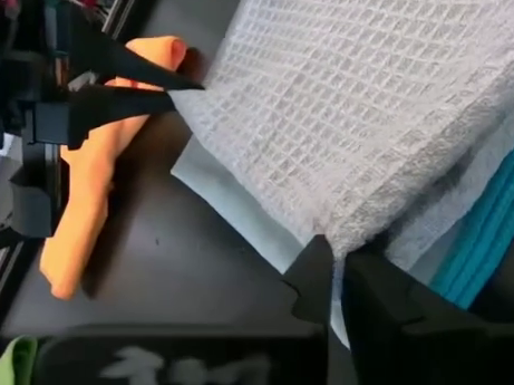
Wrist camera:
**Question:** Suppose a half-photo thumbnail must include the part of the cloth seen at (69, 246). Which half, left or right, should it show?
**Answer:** left

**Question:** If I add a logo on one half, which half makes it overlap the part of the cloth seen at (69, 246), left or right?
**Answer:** left

